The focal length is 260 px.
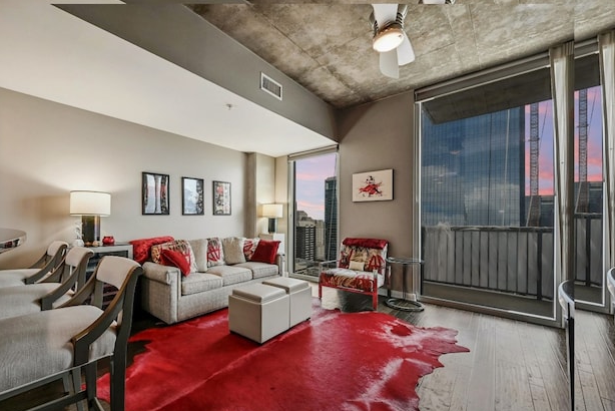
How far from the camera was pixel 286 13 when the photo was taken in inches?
92.3

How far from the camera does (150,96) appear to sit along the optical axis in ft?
8.89

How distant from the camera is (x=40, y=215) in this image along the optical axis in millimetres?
2767

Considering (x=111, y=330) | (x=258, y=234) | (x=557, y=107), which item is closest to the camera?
(x=111, y=330)

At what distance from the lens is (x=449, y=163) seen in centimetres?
357

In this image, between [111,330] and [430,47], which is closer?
[111,330]

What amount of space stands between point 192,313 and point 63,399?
6.26 ft

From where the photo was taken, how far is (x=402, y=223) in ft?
12.6

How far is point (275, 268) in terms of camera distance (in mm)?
4074

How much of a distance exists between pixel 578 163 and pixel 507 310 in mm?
2851

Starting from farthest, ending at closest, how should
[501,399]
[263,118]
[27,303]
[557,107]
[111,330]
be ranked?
1. [263,118]
2. [557,107]
3. [501,399]
4. [27,303]
5. [111,330]

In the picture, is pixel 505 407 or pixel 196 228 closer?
pixel 505 407

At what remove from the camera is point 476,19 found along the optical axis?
2408 millimetres

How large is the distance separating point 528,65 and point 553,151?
3.41ft

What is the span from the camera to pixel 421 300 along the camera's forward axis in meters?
3.68

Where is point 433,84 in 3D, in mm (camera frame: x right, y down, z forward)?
(1727, -1664, 3596)

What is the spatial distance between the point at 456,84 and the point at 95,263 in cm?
488

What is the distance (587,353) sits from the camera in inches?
39.2

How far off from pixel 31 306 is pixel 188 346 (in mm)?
1241

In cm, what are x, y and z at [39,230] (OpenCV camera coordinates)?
(-291, 27, 275)

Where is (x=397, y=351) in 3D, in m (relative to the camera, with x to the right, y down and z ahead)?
(0.78, 1.28, 2.29)

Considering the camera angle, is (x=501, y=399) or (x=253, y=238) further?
(x=253, y=238)

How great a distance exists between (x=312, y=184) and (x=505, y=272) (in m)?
3.26
